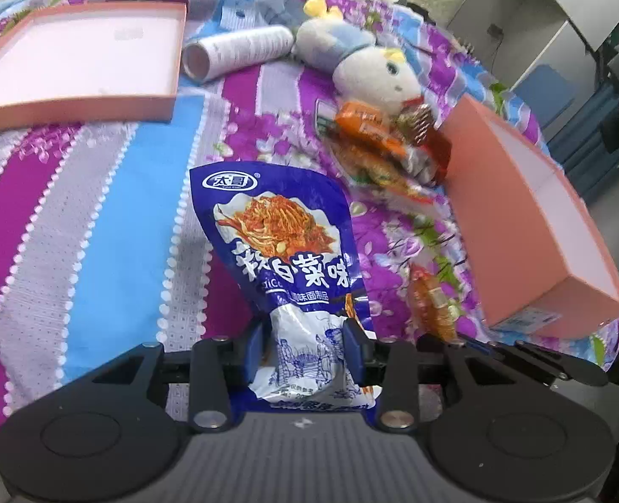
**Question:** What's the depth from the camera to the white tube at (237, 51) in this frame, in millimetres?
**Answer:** ~350 millimetres

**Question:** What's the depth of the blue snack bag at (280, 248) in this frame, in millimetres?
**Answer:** ~172 millimetres

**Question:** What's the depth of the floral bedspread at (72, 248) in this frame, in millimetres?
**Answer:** ~178 millimetres

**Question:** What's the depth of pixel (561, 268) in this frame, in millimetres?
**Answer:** ~224 millimetres

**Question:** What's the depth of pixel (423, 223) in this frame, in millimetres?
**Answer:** ~340 millimetres

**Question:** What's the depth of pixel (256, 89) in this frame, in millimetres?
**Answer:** ~379 millimetres

